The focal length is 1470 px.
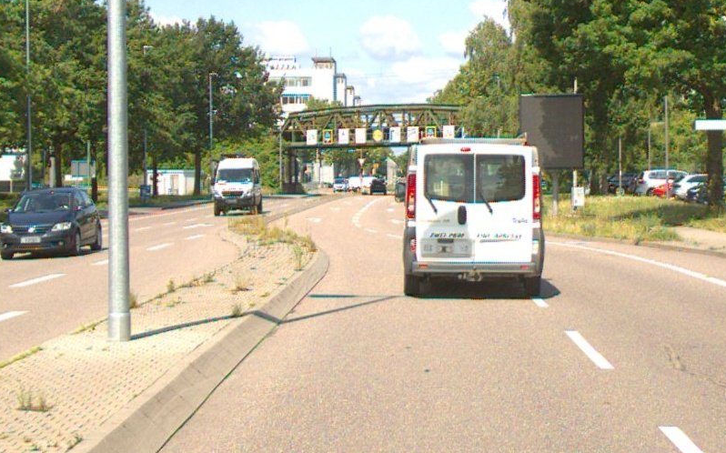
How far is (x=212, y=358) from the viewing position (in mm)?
11419

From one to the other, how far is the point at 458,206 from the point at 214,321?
17.0 feet

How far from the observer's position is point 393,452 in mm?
8414

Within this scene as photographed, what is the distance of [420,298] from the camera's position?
19413mm

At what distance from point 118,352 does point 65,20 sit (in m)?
66.8

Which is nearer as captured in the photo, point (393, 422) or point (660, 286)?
point (393, 422)

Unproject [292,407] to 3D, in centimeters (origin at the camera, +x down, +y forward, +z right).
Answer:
(115, 992, -47)

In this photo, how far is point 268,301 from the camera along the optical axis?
662 inches

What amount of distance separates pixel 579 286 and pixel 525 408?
12.1m

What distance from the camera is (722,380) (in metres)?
11.5

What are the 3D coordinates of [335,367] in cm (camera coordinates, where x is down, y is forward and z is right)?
(110, 1211, -22)

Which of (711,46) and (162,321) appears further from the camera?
(711,46)

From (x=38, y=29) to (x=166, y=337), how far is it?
68957mm

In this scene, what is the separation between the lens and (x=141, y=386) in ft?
32.3

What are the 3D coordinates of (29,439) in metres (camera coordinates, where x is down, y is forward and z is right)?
(1.06, 7.85, -1.74)

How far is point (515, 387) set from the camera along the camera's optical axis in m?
11.0

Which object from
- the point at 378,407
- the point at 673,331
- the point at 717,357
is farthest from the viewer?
the point at 673,331

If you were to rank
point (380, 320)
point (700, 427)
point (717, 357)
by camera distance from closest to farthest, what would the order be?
point (700, 427) < point (717, 357) < point (380, 320)

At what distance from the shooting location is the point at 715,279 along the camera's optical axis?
78.4 feet

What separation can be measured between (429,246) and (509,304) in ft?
4.05

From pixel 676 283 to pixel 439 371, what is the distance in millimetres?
11853

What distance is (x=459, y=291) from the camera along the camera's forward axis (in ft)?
67.9

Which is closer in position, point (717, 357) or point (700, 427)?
point (700, 427)
